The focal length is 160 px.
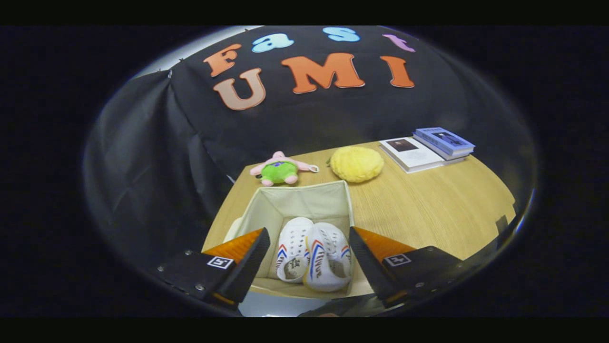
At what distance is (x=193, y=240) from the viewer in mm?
759

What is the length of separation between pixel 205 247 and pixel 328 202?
1.394 ft

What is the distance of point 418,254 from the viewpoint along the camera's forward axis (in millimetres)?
73

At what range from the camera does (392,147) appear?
1.898 feet

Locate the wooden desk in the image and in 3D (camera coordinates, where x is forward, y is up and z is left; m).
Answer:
(428, 210), at (0.314, -0.098, -0.314)

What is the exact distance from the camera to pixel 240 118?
74.8 centimetres

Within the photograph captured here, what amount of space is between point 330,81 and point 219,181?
1.026 m

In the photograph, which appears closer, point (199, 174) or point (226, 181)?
point (199, 174)

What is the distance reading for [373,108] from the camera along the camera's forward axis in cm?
68.5

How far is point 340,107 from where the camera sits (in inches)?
27.54

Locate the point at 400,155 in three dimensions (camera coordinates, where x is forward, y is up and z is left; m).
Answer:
(0.513, 0.097, -0.347)

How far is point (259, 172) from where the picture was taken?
58.6 cm

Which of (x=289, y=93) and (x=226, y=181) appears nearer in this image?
(x=289, y=93)

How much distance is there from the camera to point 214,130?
0.790 metres

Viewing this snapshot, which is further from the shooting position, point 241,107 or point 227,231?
point 241,107

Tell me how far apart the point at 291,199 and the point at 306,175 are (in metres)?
0.270

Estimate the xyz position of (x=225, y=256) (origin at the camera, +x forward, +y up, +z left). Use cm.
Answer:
(8.8, -6.5, 6.1)

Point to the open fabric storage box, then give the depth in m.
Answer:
[266,205], 0.345 m

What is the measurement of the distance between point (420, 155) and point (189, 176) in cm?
126.1
